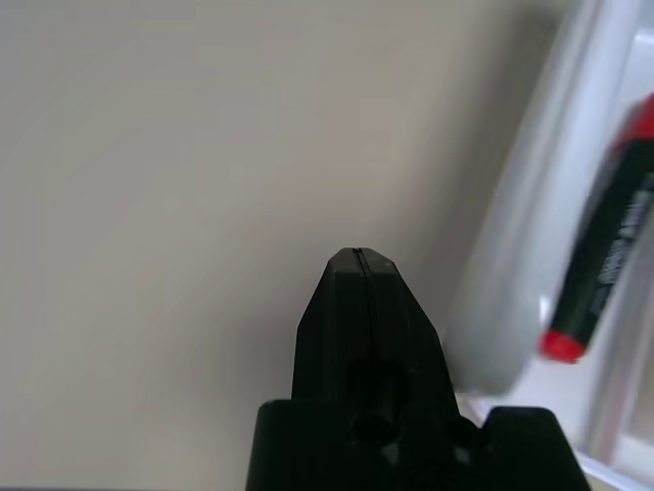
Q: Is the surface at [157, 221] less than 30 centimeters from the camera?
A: yes
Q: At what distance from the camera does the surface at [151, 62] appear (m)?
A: That's 0.232 meters.
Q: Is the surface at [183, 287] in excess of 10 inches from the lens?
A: no
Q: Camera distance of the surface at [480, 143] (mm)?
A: Maybe 174 millimeters.
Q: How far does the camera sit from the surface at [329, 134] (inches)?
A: Roughly 7.6 inches.
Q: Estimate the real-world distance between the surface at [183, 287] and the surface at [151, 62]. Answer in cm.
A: Straight line: 14.1 centimeters.
